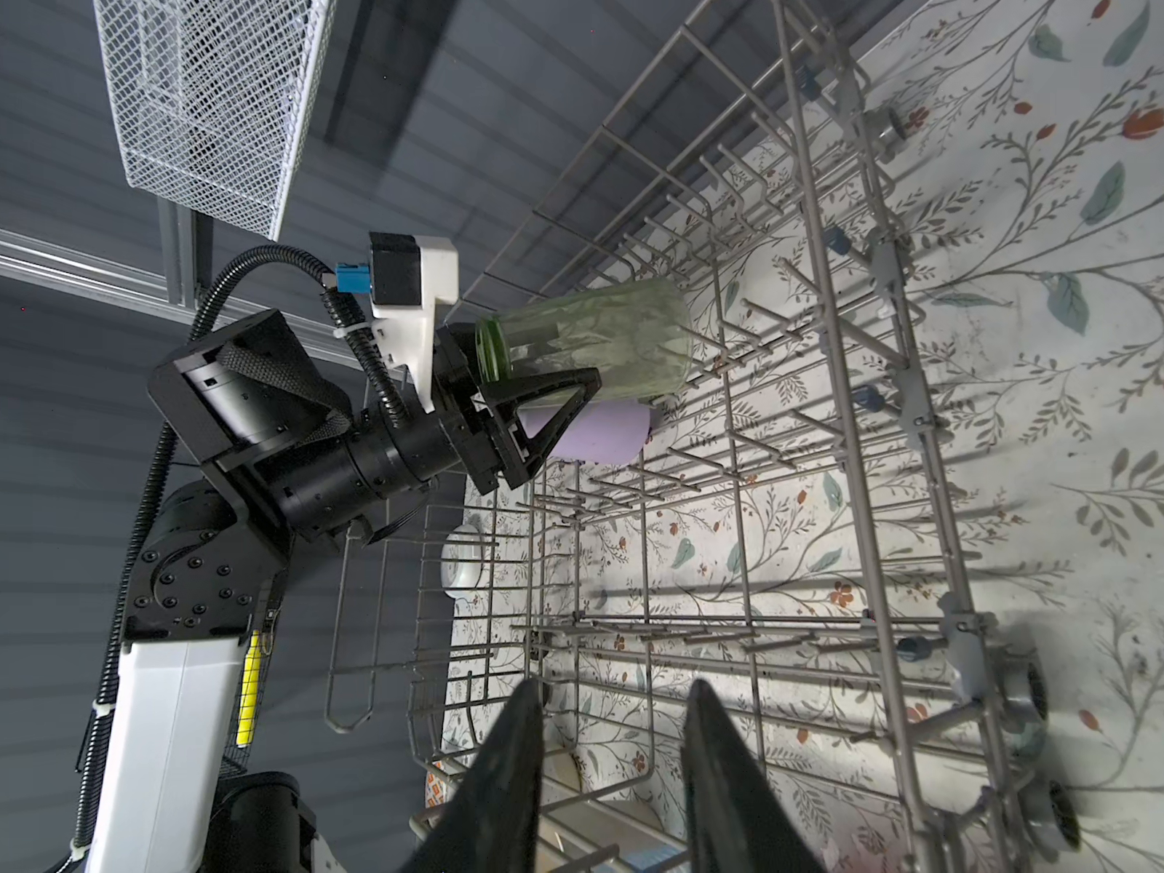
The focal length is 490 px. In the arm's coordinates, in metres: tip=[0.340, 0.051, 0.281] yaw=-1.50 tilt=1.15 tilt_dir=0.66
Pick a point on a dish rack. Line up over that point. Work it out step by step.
Dish rack: pixel (650, 647)
Where the gripper would land: (962, 667)
Error right in the picture ~ -0.280 m
Error up in the picture ~ 0.006 m
Picture right, in the arm's axes = (cos(yaw), sin(yaw)) = (cos(-1.50), sin(-1.50)) = (0.071, -0.997)
Picture up, in the arm's axes = (-sin(yaw), cos(yaw)) = (0.997, 0.071)
Move = error right * picture right + error up * picture up = -0.280 * (0.071, -0.997) + 0.006 * (0.997, 0.071) = (-0.014, 0.280) m
Goal = tip + move = (0.340, 0.051) + (-0.014, 0.280) = (0.326, 0.331) m
Distance to move = sqrt((-0.014)**2 + 0.280**2) = 0.280 m
Lined up to begin with (within 0.02 m)? 0.280 >= 0.02, so no
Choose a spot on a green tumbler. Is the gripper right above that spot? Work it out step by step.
Green tumbler: pixel (616, 329)
Where the gripper would land: (962, 667)
Error right in the picture ~ -0.130 m
Error up in the picture ~ 0.190 m
Picture right, in the arm's axes = (cos(yaw), sin(yaw)) = (cos(-1.50), sin(-1.50)) = (0.071, -0.997)
Picture up, in the arm's axes = (-sin(yaw), cos(yaw)) = (0.997, 0.071)
Move = error right * picture right + error up * picture up = -0.130 * (0.071, -0.997) + 0.190 * (0.997, 0.071) = (0.180, 0.143) m
Goal = tip + move = (0.340, 0.051) + (0.180, 0.143) = (0.520, 0.194) m
Distance to move = sqrt(0.180**2 + 0.143**2) = 0.230 m
Lined up (within 0.02 m)? 0.230 >= 0.02, so no
